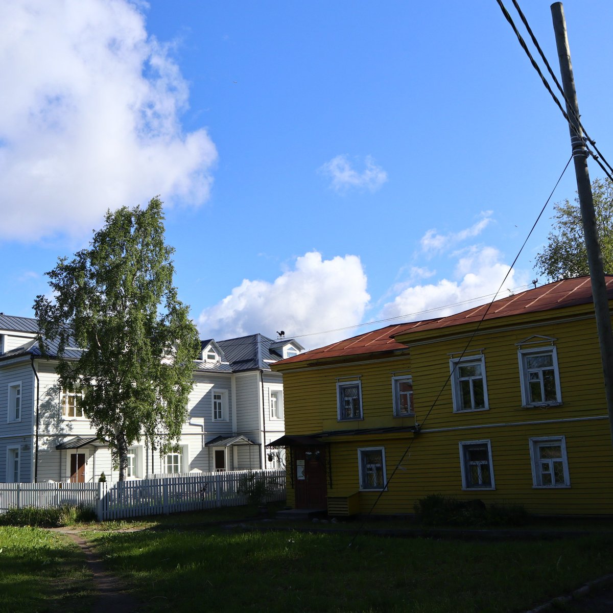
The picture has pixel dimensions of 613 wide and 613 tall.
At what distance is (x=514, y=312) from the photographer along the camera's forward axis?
62.4ft

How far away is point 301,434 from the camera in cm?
2548

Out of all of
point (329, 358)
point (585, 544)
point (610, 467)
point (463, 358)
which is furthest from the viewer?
point (329, 358)

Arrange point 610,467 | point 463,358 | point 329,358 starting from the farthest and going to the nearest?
point 329,358, point 463,358, point 610,467

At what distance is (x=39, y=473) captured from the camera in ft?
99.6

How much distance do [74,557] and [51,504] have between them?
1015 centimetres

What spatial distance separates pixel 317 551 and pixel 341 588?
3244mm

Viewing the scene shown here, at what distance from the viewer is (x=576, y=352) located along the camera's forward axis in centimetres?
1819

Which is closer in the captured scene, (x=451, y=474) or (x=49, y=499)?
(x=451, y=474)

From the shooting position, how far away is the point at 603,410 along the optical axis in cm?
1750

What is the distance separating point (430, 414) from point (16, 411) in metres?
22.2

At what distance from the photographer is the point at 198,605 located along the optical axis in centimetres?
923

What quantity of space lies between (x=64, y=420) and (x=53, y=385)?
1767mm

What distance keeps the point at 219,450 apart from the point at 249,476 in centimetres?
1196

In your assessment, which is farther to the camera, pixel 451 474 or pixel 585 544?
pixel 451 474

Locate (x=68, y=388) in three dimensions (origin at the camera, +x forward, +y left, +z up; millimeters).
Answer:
(27234, 10138, -3517)

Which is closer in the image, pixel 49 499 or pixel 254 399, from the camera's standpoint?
pixel 49 499

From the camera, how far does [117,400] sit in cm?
2623

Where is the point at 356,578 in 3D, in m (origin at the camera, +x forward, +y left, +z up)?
(10.77, -0.85, -4.58)

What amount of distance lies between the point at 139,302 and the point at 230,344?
18.1 m

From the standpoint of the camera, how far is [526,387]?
19.0m

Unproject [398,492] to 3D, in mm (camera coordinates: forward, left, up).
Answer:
(21250, -3050, -6194)

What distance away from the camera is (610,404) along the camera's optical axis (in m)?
10.0
